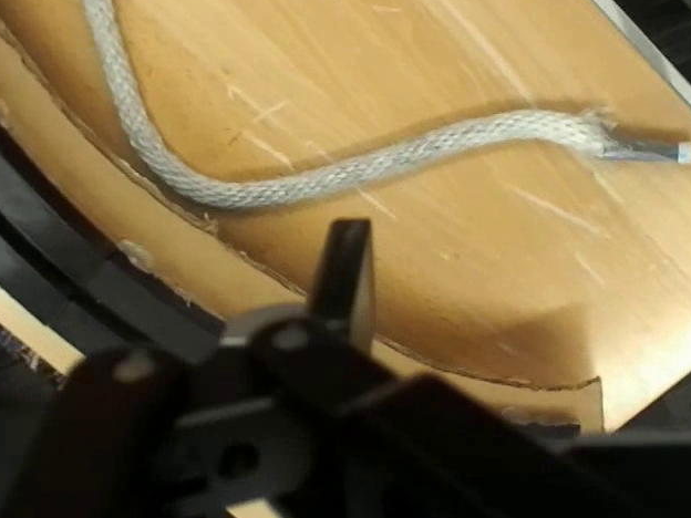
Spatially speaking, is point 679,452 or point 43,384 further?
point 43,384

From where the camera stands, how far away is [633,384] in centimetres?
55.8

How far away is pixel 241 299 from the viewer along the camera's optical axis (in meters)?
0.53

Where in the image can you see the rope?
(377, 165)

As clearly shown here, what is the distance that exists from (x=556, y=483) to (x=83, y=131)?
0.49 m

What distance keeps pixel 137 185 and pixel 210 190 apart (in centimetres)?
4.7

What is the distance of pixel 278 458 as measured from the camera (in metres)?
0.12

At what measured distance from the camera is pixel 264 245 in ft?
1.89

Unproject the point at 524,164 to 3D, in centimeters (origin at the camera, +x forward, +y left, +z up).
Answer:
(51.9, -11.7, 6.2)

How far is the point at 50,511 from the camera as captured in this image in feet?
0.29

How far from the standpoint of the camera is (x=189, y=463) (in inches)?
3.84

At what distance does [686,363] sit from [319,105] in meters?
0.31

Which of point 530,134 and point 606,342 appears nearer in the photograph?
point 530,134

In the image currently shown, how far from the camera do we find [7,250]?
1.633ft

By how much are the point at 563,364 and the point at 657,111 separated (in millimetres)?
189

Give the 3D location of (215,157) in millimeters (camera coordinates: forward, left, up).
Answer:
(563, 86, 69)

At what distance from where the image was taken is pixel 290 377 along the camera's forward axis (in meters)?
0.11

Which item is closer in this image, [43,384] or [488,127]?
[488,127]
